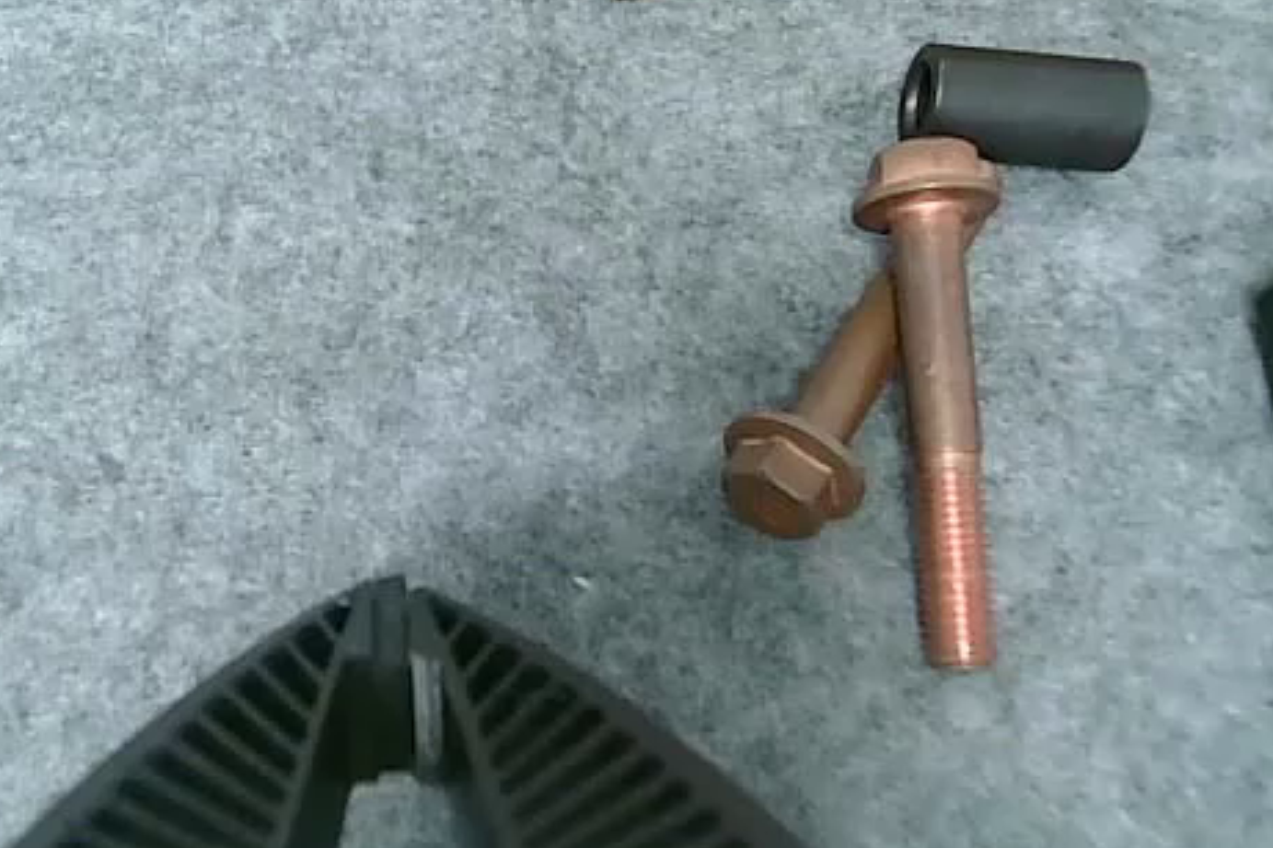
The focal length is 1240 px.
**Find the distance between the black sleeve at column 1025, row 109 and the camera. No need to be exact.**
8 inches.

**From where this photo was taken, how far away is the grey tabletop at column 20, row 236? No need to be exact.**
8 inches.

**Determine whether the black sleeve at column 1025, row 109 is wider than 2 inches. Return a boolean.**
False

